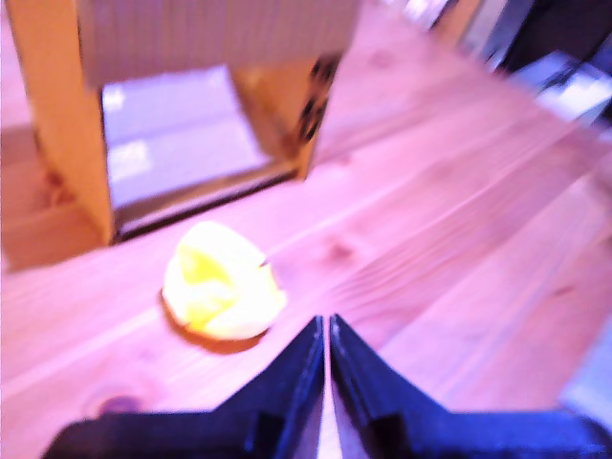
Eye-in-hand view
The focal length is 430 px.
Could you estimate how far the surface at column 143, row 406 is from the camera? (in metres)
The depth is 0.196 m.
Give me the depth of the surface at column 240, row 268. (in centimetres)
It's about 20.7 cm away.
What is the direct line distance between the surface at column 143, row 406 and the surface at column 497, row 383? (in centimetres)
18.6 cm
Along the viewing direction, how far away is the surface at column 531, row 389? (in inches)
Looks like 9.7 in.
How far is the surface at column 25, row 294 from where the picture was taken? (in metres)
0.219 m or so.
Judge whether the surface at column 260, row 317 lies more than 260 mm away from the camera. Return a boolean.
False
